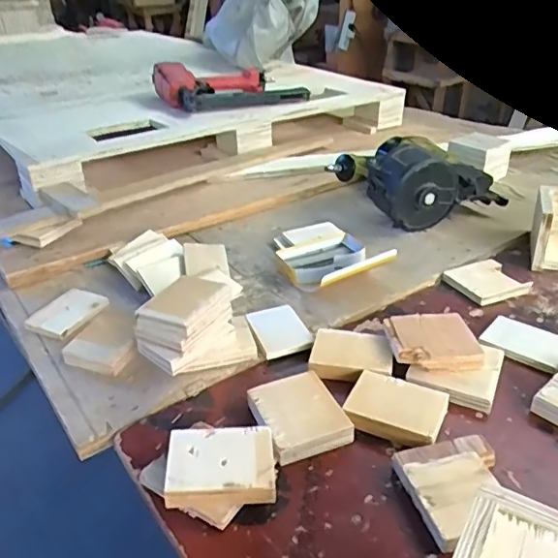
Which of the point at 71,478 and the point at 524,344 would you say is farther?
the point at 71,478

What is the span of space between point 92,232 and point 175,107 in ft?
1.499

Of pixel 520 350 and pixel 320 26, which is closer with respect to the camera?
pixel 520 350

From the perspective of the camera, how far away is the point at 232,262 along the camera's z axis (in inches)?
32.19

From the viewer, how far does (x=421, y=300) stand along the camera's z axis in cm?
73.8

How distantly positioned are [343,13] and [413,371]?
240.4 cm

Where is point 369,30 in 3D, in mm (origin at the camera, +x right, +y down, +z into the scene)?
(420, -1153, 2525)

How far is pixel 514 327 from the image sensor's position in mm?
661

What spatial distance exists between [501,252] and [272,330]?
0.407 metres

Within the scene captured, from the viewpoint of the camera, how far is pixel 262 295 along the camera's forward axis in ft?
2.484

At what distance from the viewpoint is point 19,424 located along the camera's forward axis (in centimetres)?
132.7

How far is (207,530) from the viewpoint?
44.8 cm

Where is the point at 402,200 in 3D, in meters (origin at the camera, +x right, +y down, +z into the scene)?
(0.195, -0.125, 0.860)

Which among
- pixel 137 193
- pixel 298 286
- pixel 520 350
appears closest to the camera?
pixel 520 350

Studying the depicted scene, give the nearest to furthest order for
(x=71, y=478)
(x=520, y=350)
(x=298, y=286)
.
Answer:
(x=520, y=350) < (x=298, y=286) < (x=71, y=478)

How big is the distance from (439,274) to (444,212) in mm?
165

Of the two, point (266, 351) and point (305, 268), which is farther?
point (305, 268)

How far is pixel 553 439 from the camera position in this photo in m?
0.519

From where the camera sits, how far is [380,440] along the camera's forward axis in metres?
0.525

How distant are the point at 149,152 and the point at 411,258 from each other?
0.575 meters

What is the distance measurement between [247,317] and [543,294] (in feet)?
1.308

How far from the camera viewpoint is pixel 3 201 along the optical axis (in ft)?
3.327

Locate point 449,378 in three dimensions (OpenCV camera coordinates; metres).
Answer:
(0.177, 0.103, 0.567)
